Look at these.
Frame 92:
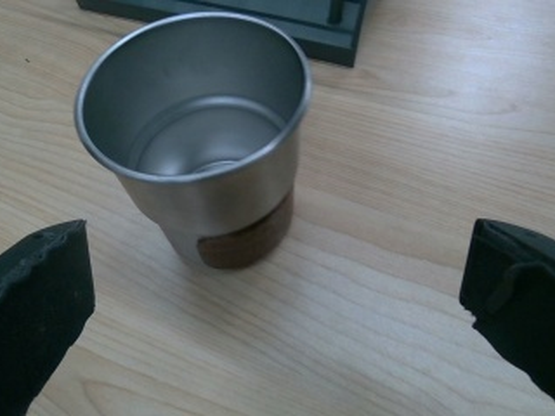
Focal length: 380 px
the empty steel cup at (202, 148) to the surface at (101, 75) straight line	5.7 cm.
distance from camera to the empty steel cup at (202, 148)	17.7 cm.
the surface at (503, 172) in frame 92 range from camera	20.2 cm.
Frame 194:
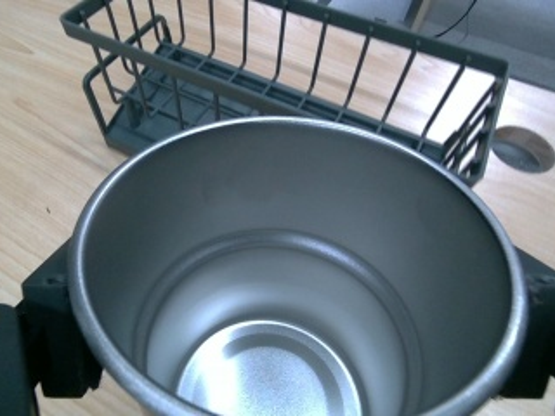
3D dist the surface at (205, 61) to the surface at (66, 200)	14.5 cm.
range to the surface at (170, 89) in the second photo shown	28.1 cm.
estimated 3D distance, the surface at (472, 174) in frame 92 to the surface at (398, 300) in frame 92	8.1 cm.
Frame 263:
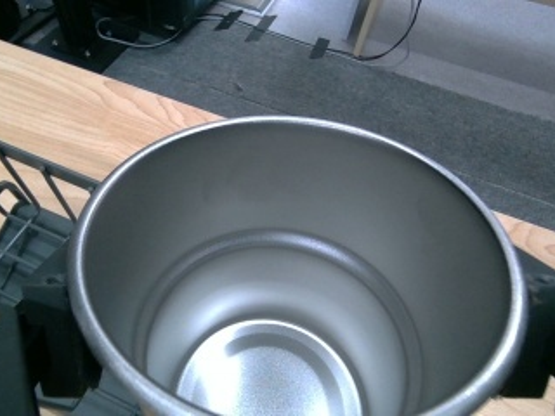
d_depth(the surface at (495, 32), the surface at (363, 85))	25.0 cm.
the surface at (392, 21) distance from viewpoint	157.9 cm.
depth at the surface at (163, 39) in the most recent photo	140.3 cm.
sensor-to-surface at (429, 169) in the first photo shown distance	20.5 cm.
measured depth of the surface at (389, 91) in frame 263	138.8 cm.
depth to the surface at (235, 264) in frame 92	16.9 cm.
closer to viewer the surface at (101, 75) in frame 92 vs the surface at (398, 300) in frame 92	The surface at (101, 75) in frame 92.
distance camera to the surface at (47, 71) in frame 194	32.6 cm.
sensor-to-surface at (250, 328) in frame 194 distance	12.1 cm.
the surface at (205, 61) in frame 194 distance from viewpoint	28.1 cm.
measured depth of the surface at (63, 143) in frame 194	28.4 cm.
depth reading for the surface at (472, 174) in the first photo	20.2 cm.
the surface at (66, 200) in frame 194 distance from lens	25.7 cm.
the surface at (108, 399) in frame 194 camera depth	19.5 cm.
